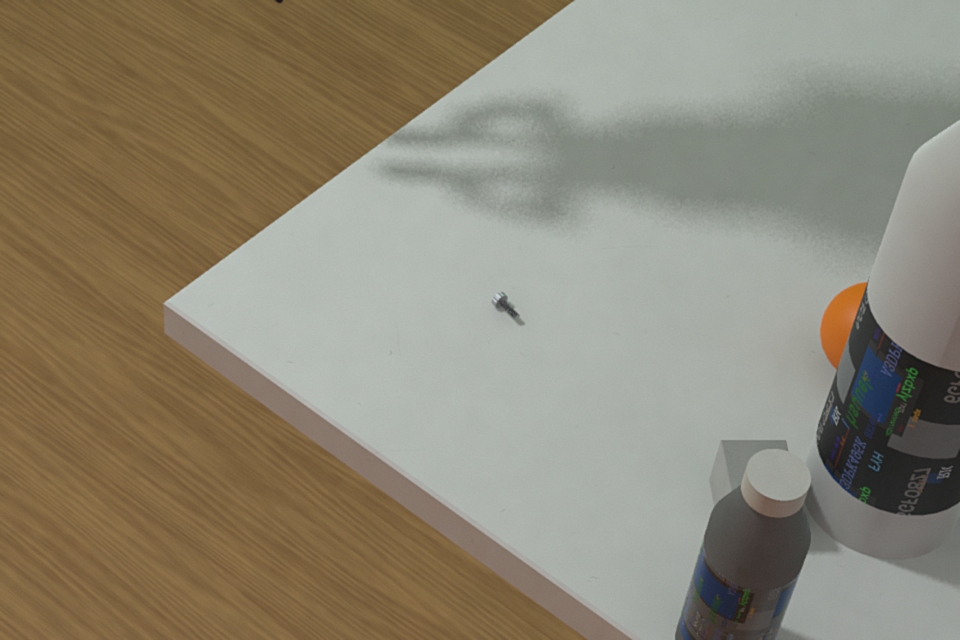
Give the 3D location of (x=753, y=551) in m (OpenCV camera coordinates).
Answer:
(0.128, 0.108, 0.892)

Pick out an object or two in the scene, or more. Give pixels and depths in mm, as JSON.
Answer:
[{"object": "bolt", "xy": [503, 303], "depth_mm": 1124}]

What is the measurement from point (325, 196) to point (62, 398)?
88.9cm

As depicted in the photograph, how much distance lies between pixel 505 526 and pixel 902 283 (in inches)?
10.04

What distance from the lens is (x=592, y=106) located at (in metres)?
1.259

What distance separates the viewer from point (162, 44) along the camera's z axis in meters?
2.378

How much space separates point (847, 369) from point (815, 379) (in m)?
0.139

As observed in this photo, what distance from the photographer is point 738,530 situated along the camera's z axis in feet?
2.929

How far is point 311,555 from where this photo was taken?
1883 millimetres

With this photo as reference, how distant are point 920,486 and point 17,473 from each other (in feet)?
3.817

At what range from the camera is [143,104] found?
7.549 feet

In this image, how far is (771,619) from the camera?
3.052 ft

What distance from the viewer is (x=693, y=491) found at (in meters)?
1.051

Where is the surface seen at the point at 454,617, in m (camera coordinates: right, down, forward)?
(-0.025, 0.288, 1.849)

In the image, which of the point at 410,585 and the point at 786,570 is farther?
the point at 410,585

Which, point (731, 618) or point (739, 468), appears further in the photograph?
point (739, 468)

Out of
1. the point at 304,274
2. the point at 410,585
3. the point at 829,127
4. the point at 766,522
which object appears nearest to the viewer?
the point at 766,522

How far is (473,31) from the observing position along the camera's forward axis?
8.036 ft
